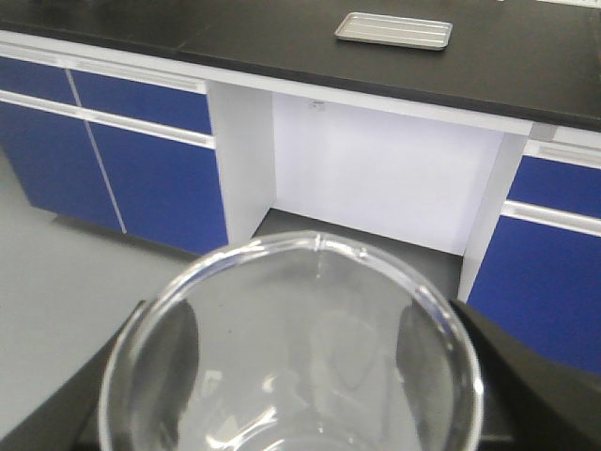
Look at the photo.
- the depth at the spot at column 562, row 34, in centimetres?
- 102.0 centimetres
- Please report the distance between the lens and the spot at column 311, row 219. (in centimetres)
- 169.1 centimetres
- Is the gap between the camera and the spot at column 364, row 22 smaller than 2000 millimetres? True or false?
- True
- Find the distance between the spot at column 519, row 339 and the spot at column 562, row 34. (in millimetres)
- 714 millimetres
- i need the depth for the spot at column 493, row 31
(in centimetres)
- 103.5 centimetres
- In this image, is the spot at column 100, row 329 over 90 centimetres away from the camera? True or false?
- True
